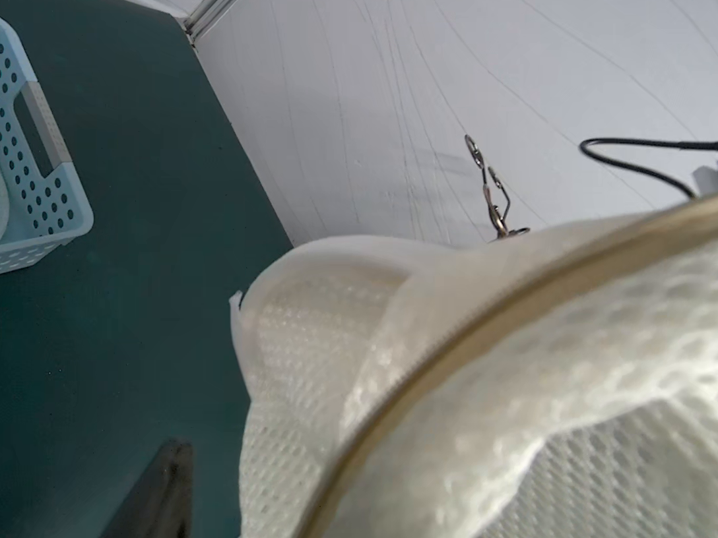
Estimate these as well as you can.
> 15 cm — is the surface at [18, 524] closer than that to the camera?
No
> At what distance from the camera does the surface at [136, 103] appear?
55.9 cm
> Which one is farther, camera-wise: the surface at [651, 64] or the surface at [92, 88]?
The surface at [651, 64]
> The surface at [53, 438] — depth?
34.0 cm
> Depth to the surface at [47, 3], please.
48.4 cm
